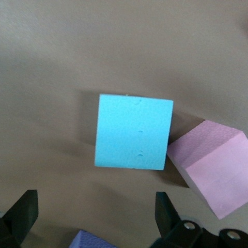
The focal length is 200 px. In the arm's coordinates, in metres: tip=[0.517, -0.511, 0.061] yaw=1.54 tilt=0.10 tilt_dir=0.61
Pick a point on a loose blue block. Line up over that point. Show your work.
Loose blue block: at (133, 132)
Spot straight below the gripper: (97, 170)
Error right in the image ≈ 0.031 m
Error up in the image ≈ 0.056 m
Image right, in the arm's axes = (cos(yaw), sin(yaw)) = (cos(1.54), sin(1.54)) = (0.031, 1.000)
Image up, in the arm's axes = (-sin(yaw), cos(yaw)) = (-1.000, 0.031)
Move = error right × image right + error up × image up = 0.031 × (0.031, 1.000) + 0.056 × (-1.000, 0.031) = (-0.055, 0.033) m
Target = tip + move = (0.517, -0.511) + (-0.055, 0.033) = (0.462, -0.478) m
Length of the move = √((-0.055)² + 0.033²) = 0.064 m
Lined up to begin with (within 0.02 m)? 0.064 ≥ 0.02, so no
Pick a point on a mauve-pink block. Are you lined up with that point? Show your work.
Mauve-pink block: at (219, 168)
Spot straight below the gripper: (97, 170)
Error right in the image ≈ 0.108 m
Error up in the image ≈ 0.020 m
Image right, in the arm's axes = (cos(yaw), sin(yaw)) = (cos(1.54), sin(1.54)) = (0.031, 1.000)
Image up, in the arm's axes = (-sin(yaw), cos(yaw)) = (-1.000, 0.031)
Move = error right × image right + error up × image up = 0.108 × (0.031, 1.000) + 0.020 × (-1.000, 0.031) = (-0.017, 0.109) m
Target = tip + move = (0.517, -0.511) + (-0.017, 0.109) = (0.500, -0.402) m
Length of the move = √((-0.017)² + 0.109²) = 0.110 m
Lined up (within 0.02 m)? 0.110 ≥ 0.02, so no
